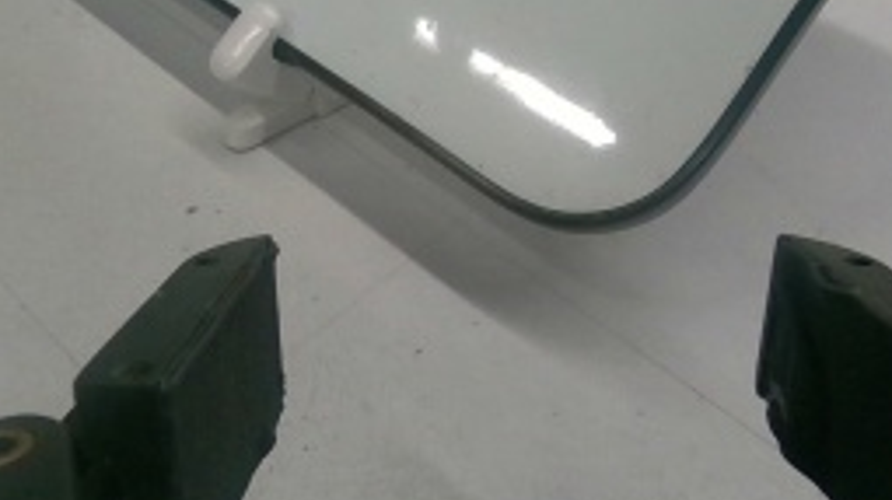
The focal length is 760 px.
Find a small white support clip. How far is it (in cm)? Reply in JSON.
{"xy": [288, 96], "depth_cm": 20.8}
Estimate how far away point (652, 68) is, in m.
0.161
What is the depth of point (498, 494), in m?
0.154
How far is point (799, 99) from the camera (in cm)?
25.8
